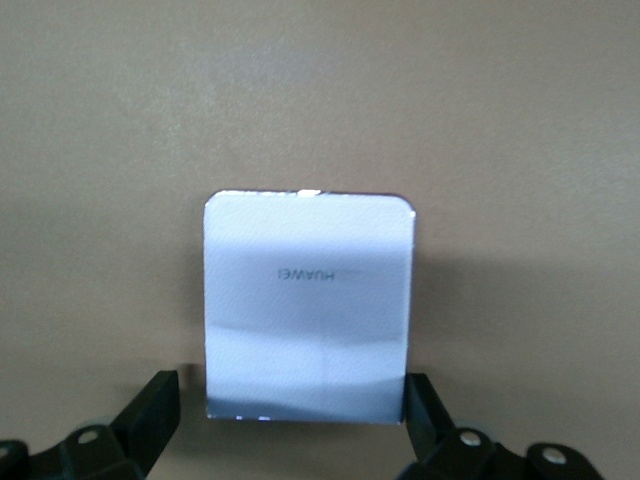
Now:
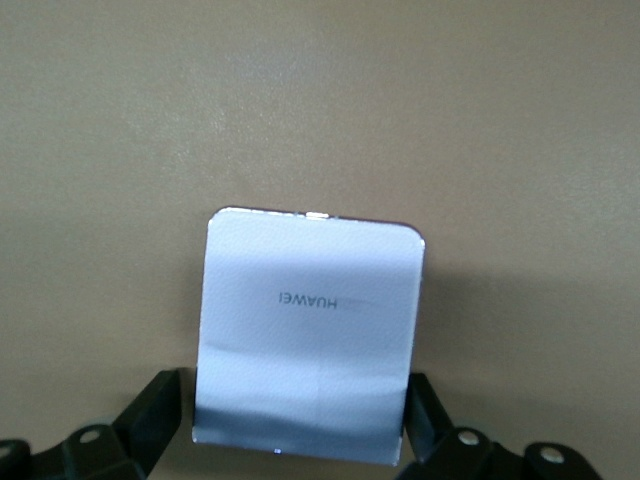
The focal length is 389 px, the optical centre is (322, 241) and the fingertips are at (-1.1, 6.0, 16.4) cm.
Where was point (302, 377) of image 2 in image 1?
[306, 348]
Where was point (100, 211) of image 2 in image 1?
[93, 185]
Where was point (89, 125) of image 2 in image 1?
[80, 99]
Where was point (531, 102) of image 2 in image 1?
[515, 77]
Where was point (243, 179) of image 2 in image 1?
[234, 153]
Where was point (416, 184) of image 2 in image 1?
[402, 158]
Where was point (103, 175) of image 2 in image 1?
[95, 149]
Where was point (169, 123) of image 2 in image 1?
[160, 97]
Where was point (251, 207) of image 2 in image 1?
[244, 189]
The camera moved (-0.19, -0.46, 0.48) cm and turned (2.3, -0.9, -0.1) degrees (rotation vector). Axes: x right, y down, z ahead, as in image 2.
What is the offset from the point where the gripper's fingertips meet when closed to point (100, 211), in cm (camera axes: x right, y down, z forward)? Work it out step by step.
In image 1: (93, 185)
Lens distortion: small, but the parallax is too slight for a reliable depth
Depth by eye ≈ 14.8 cm
Right of the camera ≈ -8.6 cm
Down from the camera ≈ -1.2 cm
Offset = (right, down, depth) - fingertips = (-8.6, -1.2, 14.8) - (-1.1, 6.0, 16.4) = (-7.5, -7.2, -1.6) cm
Between the fingers? no
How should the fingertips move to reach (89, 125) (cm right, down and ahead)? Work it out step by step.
In image 1: (80, 99)
Lens distortion: small
With the camera's turn undone = (80, 99) rotated by (-2.3, 0.9, 0.1) degrees = (92, 117)
Parallax in y = 117 - 125 = -8 px, too small to triangulate
Depth by eye ≈ 14.6 cm
Right of the camera ≈ -8.9 cm
Down from the camera ≈ -4.4 cm
Offset = (right, down, depth) - fingertips = (-8.9, -4.4, 14.6) - (-1.1, 6.0, 16.4) = (-7.8, -10.4, -1.8) cm
Between the fingers? no
